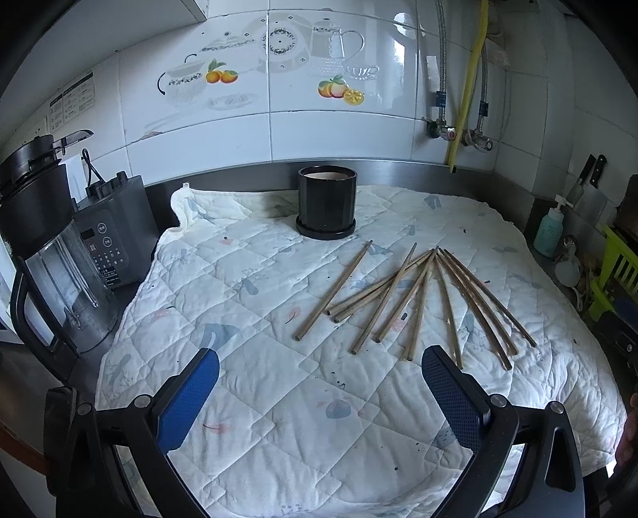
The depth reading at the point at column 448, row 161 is 52.7cm.
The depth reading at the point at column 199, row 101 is 34.9cm.
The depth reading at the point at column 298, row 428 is 18.3cm.
